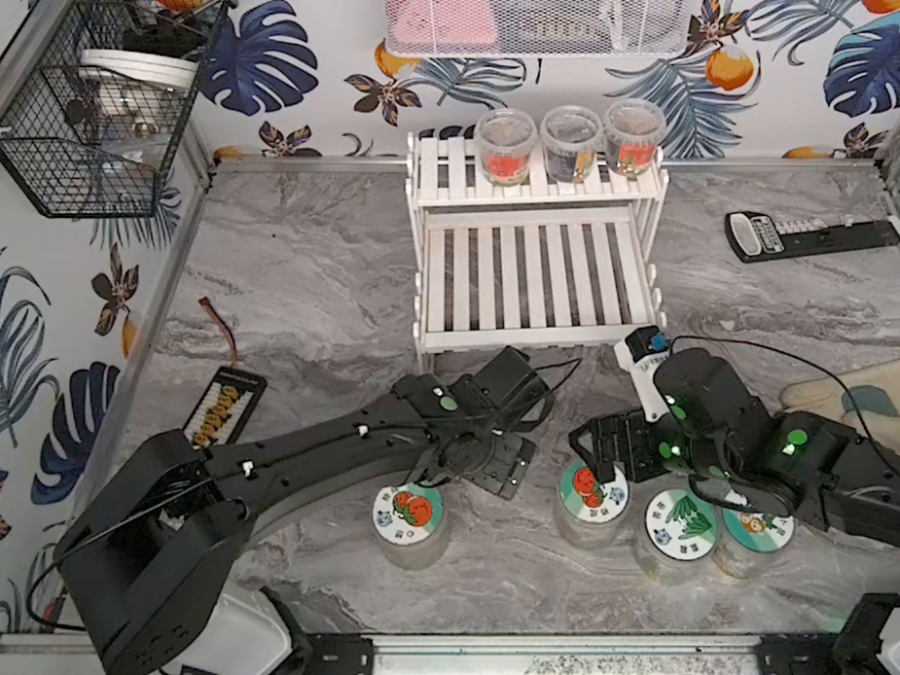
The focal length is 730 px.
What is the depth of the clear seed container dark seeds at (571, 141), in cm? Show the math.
True span: about 9.1 cm
Opposite edges: (571, 101), (571, 181)
Span in the image = 181 - 101 = 80 px
Distance = focal length * true span / span in the image = 730 * 9.1 / 80 = 83.0 cm
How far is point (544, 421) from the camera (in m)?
0.718
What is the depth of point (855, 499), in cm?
53.8
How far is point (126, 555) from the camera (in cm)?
45.5
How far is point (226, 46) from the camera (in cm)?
108.6
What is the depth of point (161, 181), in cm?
76.0
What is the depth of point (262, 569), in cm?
83.5
